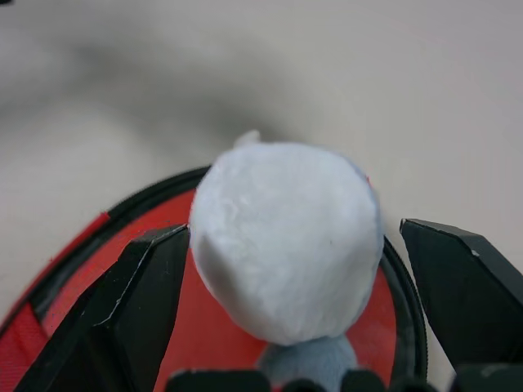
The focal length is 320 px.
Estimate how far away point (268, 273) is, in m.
0.094
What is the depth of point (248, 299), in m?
0.095
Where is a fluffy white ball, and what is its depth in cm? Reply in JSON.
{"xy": [286, 224], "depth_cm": 9.6}
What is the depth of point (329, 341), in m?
0.114
